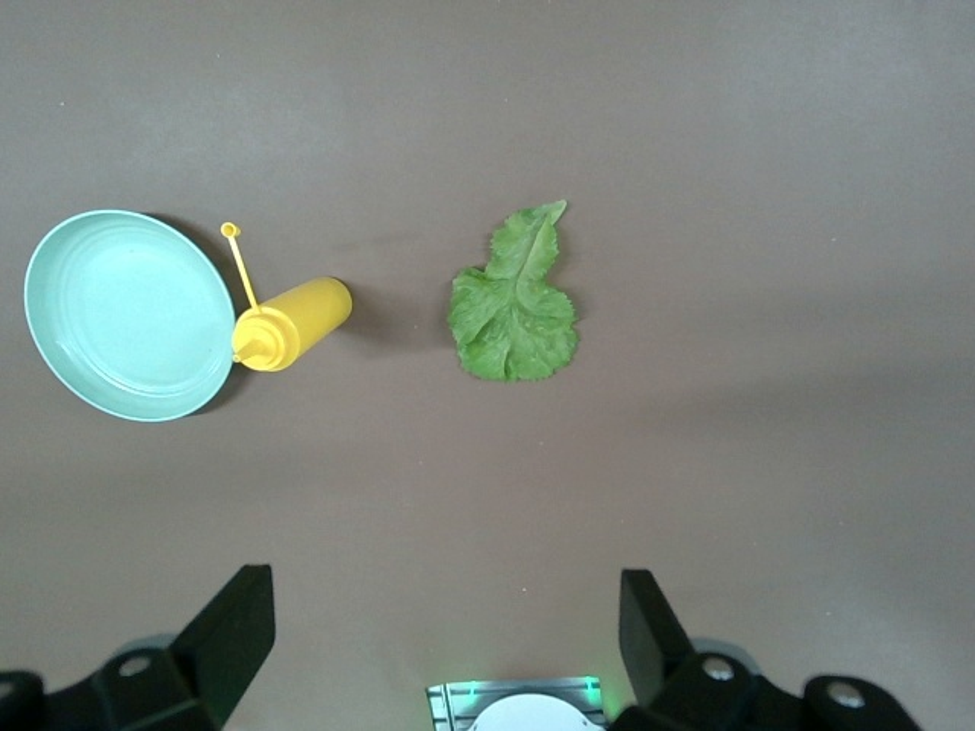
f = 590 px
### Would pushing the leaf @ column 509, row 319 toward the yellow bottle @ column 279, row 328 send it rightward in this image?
No

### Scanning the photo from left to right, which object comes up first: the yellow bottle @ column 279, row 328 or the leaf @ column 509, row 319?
The yellow bottle

